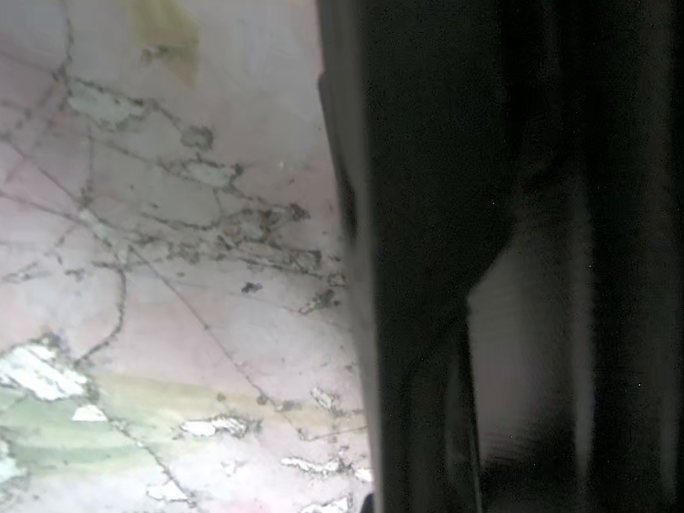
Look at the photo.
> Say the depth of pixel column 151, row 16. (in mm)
109
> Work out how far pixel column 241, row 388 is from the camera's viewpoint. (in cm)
13.5
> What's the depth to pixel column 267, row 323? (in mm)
133
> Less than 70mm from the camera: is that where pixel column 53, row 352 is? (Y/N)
N
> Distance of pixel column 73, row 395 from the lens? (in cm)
12.3
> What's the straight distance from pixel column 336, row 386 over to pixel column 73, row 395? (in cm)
6.9
